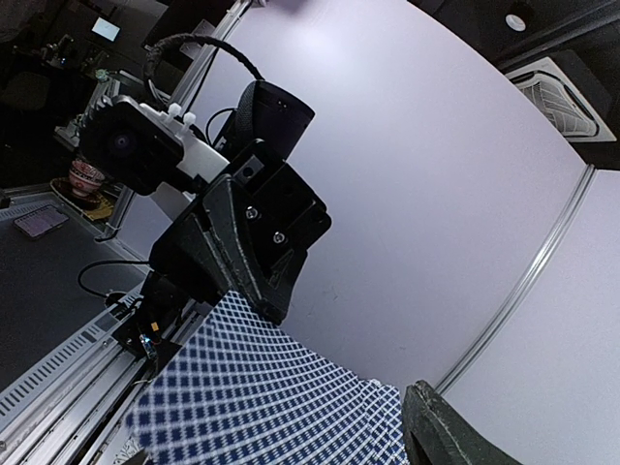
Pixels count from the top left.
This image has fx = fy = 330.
Now determine: the spot at pixel (112, 77) or the spot at pixel (47, 174), which is farther from the camera? Format: JSON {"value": "spot at pixel (47, 174)"}
Q: distance between the spot at pixel (395, 114) and the spot at pixel (213, 249)? [mm] Format: JSON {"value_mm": 689}
How far off is the spot at pixel (471, 243) from whoever took this picture? [mm] Format: JSON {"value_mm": 784}
The spot at pixel (568, 40) is how far from the camera? [mm] Format: JSON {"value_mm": 1253}
Is the camera more than 60 mm away from the spot at pixel (213, 249)? Format: JSON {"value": true}
Distance from the spot at pixel (104, 249) to the spot at pixel (47, 174)? [mm] Format: JSON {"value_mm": 2123}
The spot at pixel (104, 249) — depth? [mm] Format: JSON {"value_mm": 713}
